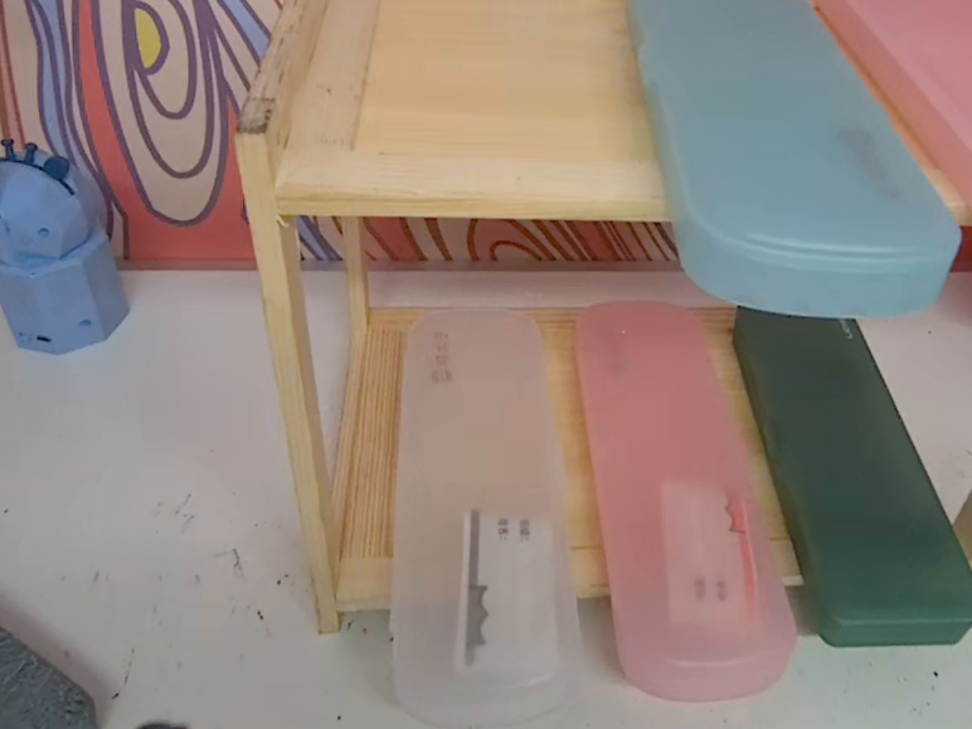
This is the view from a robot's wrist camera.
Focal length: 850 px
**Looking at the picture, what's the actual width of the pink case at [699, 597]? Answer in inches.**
About 2.9 inches.

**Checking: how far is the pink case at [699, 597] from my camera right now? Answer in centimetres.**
About 35.9 centimetres.

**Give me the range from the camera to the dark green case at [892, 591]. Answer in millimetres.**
About 364 millimetres.

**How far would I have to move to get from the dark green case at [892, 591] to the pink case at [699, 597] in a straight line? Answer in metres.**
About 0.084 metres.

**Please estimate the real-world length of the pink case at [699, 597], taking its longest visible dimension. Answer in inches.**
About 8.1 inches.

